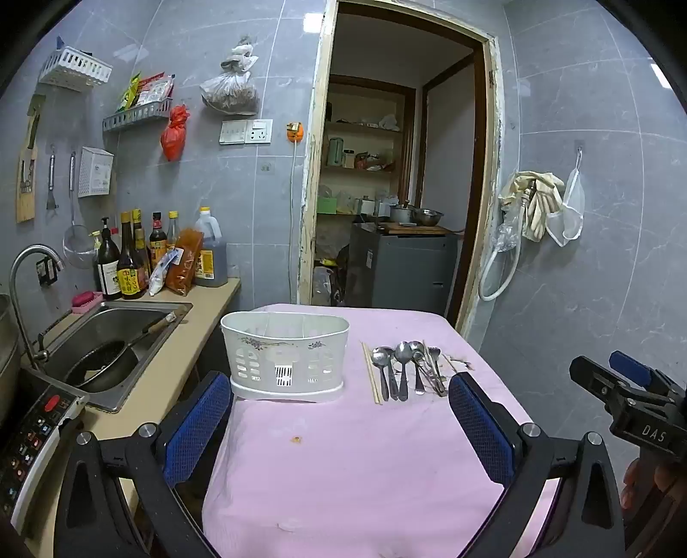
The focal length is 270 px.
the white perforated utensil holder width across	175 millimetres.
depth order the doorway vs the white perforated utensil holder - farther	The doorway.
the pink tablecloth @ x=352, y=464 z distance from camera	289 millimetres.
